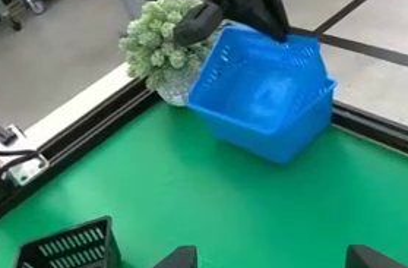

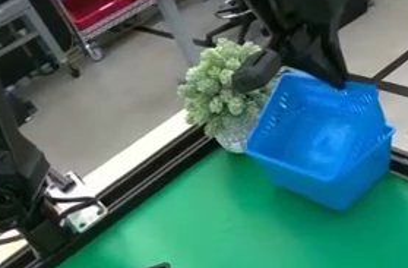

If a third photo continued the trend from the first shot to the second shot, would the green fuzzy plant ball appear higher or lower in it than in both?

lower

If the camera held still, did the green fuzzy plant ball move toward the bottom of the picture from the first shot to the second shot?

yes

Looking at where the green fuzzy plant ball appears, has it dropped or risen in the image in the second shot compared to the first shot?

dropped

